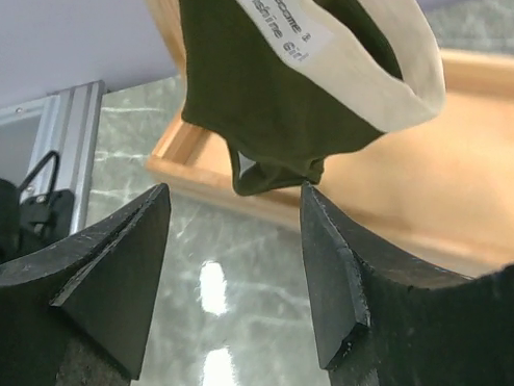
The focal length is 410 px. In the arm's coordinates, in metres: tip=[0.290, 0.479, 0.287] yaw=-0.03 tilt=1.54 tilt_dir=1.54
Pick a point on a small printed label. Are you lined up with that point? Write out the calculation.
Small printed label: pixel (296, 36)
Where the gripper would land if it went straight down: (310, 351)
Offset right in the picture ≈ 0.028 m (measured parallel to the ground, though from here the point appears left of the landing spot)
Offset up in the picture ≈ 0.087 m
Picture right, in the arm's axes = (cos(yaw), sin(yaw)) = (cos(-0.03), sin(-0.03)) = (1.000, -0.030)
Picture up, in the arm's axes = (-sin(yaw), cos(yaw)) = (0.030, 1.000)
Move = offset right · picture right + offset up · picture up = 0.028 · (1.000, -0.030) + 0.087 · (0.030, 1.000) = (0.031, 0.086) m
Target = tip + move = (0.290, 0.479) + (0.031, 0.086) = (0.321, 0.565) m
Distance to move = √(0.031² + 0.086²) = 0.091 m
Lined up (within 0.02 m)? 0.091 ≥ 0.02, so no
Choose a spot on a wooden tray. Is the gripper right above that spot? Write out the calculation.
Wooden tray: pixel (471, 183)
Where the gripper would land if it went straight down: (310, 351)
Offset right in the picture ≈ 0.176 m
Offset up in the picture ≈ 0.144 m
Picture right, in the arm's axes = (cos(yaw), sin(yaw)) = (cos(-0.03), sin(-0.03)) = (1.000, -0.030)
Picture up, in the arm's axes = (-sin(yaw), cos(yaw)) = (0.030, 1.000)
Move = offset right · picture right + offset up · picture up = 0.176 · (1.000, -0.030) + 0.144 · (0.030, 1.000) = (0.180, 0.139) m
Target = tip + move = (0.290, 0.479) + (0.180, 0.139) = (0.470, 0.618) m
Distance to move = √(0.180² + 0.139²) = 0.227 m
Lined up (within 0.02 m)? 0.227 ≥ 0.02, so no
